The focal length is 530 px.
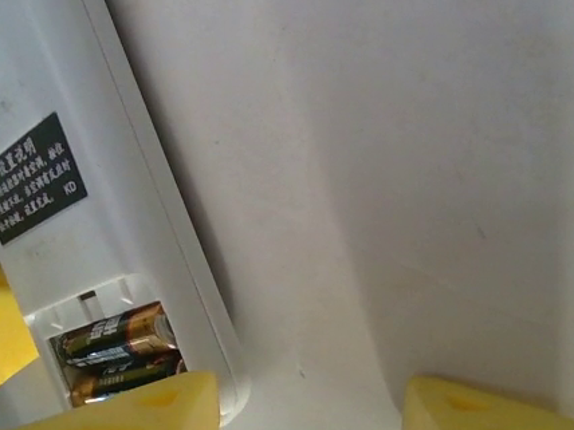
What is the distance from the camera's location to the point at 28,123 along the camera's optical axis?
0.10 meters

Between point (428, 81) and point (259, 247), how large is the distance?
4.5 centimetres

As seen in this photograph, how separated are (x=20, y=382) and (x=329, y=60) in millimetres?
146

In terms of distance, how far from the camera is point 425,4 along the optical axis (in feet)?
0.24

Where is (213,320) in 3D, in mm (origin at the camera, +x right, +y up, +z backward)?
(-14, -20, -102)

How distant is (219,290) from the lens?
0.363 ft

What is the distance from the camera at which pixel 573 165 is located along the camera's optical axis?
0.07m

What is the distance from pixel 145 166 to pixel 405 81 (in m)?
0.05

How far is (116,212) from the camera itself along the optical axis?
0.10 metres

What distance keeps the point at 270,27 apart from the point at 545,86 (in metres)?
0.04

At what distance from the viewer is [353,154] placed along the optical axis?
3.40 inches

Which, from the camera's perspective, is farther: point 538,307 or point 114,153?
point 114,153

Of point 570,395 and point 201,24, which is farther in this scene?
point 201,24

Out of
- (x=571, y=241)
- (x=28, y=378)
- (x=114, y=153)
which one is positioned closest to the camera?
(x=571, y=241)

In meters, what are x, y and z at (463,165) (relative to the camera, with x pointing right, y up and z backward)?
(0.026, 0.007, -0.077)

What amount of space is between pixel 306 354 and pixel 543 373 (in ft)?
0.14

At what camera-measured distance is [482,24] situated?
0.232 feet

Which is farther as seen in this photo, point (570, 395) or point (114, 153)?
point (114, 153)

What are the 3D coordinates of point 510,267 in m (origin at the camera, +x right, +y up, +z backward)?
(0.033, -0.008, -0.076)

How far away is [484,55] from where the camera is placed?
2.81 inches

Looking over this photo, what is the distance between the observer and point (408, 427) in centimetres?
8.9

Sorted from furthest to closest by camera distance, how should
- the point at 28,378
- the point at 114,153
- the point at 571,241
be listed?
the point at 28,378
the point at 114,153
the point at 571,241

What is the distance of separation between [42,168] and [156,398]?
0.171 feet
